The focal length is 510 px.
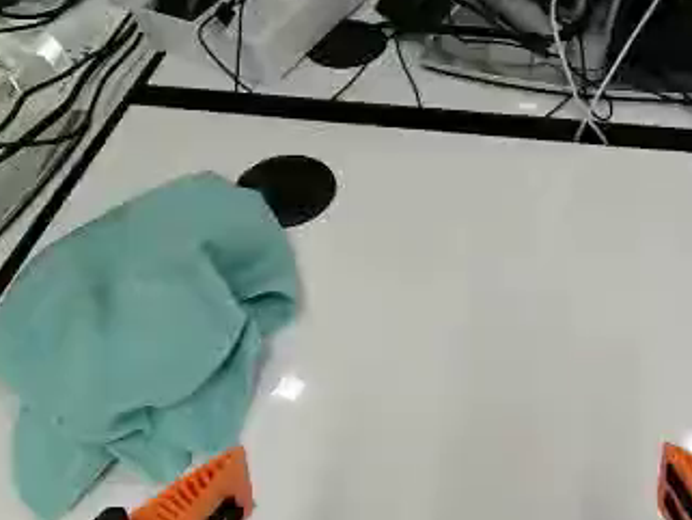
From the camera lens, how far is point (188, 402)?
13.48 inches

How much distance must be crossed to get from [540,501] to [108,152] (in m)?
0.488

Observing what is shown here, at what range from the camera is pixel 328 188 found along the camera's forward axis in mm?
481

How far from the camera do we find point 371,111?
544mm

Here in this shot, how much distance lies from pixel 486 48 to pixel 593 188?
8.39 inches

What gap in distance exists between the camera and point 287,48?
0.580 meters

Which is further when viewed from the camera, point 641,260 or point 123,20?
point 123,20

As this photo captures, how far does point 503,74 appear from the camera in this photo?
21.04 inches

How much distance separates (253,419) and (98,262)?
157 mm

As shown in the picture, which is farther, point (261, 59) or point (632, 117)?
point (261, 59)

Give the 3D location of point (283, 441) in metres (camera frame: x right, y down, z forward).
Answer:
(-0.041, 0.119, 0.338)

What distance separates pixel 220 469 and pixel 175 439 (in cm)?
18.8

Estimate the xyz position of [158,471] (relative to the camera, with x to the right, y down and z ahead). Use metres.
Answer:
(-0.115, 0.131, 0.329)

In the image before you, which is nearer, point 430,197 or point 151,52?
point 430,197

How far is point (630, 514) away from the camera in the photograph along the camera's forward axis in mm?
266

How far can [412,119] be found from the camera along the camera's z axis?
1.758 feet

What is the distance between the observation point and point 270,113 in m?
0.580

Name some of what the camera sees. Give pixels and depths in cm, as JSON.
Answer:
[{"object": "towel", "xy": [156, 337], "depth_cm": 35.4}, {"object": "black round cap", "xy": [287, 190], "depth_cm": 48.7}]
